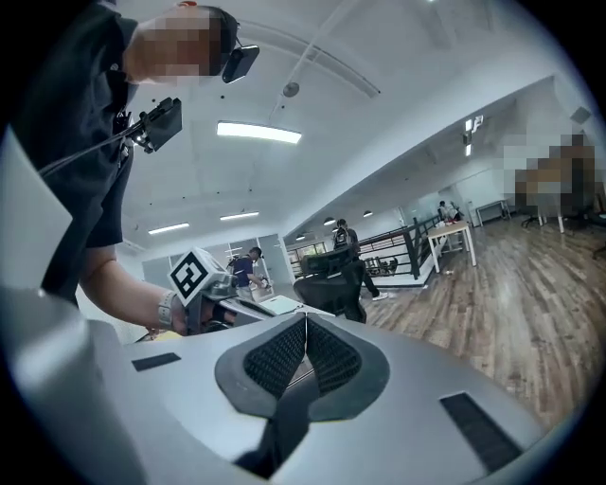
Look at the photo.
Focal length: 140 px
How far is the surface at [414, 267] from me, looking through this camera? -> 212 cm
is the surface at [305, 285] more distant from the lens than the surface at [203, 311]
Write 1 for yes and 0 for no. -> 1
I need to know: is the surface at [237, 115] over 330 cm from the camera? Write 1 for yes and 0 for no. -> 0
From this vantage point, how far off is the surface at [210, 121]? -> 170 cm
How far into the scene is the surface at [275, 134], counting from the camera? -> 169 cm
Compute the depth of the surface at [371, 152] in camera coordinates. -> 223 cm
